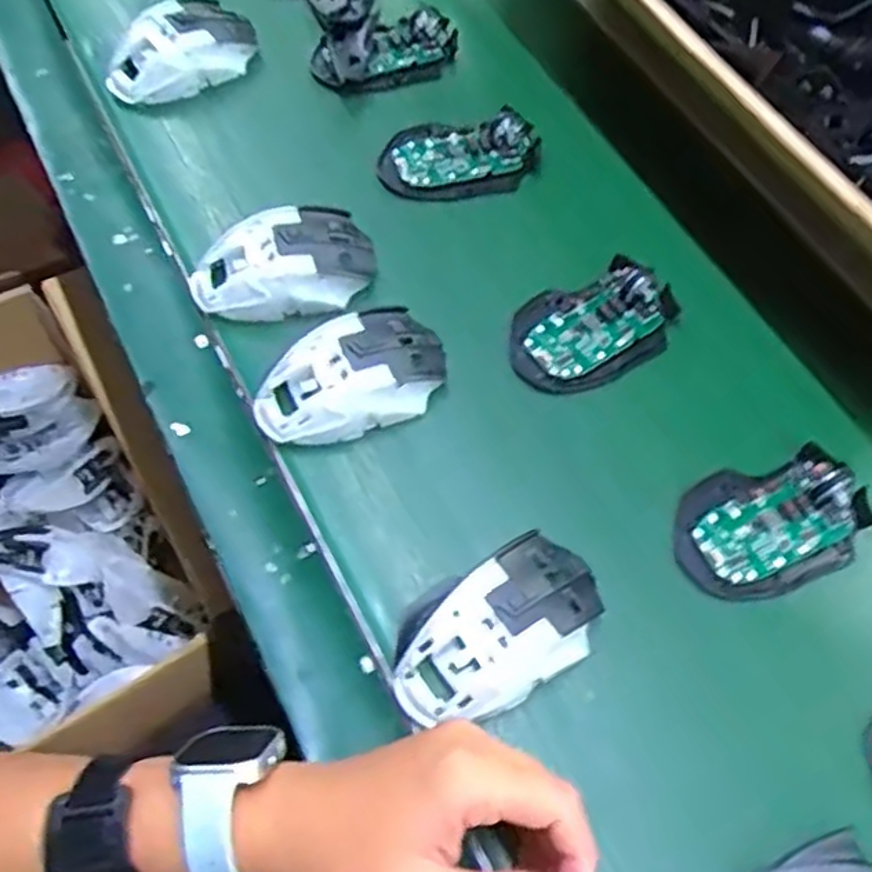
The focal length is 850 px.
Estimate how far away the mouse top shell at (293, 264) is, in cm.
53.5
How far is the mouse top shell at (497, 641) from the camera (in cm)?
42.7
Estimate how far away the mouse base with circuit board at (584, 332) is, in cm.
53.6
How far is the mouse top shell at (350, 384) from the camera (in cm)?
49.4
